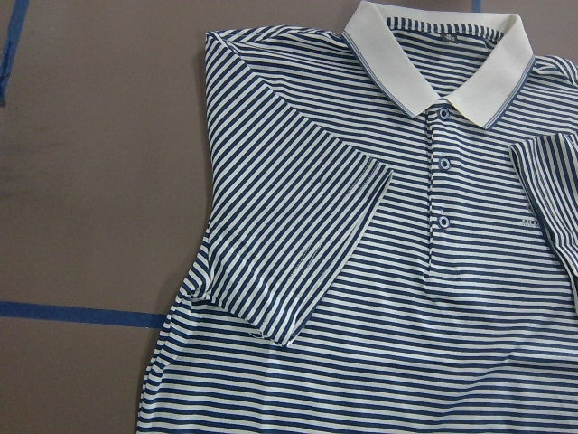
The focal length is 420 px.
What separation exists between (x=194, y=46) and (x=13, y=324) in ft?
0.82

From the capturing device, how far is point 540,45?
16.57 inches

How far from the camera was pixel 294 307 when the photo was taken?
30.8 centimetres

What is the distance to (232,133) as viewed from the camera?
0.33 m

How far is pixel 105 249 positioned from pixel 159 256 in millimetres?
38

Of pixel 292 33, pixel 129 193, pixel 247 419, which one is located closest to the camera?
pixel 247 419

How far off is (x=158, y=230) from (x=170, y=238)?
0.035 ft

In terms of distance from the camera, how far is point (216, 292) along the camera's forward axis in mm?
302

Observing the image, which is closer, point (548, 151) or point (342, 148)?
point (342, 148)

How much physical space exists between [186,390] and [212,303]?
0.06m

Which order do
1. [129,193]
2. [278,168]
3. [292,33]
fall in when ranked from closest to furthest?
[129,193] < [278,168] < [292,33]

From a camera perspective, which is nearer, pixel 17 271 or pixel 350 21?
pixel 17 271

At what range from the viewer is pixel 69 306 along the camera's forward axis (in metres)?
0.29

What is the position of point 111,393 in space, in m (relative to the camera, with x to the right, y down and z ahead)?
(-0.120, 0.117, 0.283)

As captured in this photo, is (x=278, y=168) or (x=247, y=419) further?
(x=278, y=168)

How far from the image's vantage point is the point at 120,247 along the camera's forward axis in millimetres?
306

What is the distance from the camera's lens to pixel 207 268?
30.2cm

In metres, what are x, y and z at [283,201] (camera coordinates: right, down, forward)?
(-0.005, -0.014, 0.328)

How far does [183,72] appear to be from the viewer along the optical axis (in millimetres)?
347

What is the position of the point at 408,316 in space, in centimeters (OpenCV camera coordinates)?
(9.2, 7.5, 32.4)

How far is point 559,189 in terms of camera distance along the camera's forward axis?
14.95 inches

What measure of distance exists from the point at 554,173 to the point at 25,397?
0.45 m

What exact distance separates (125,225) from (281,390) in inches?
6.43
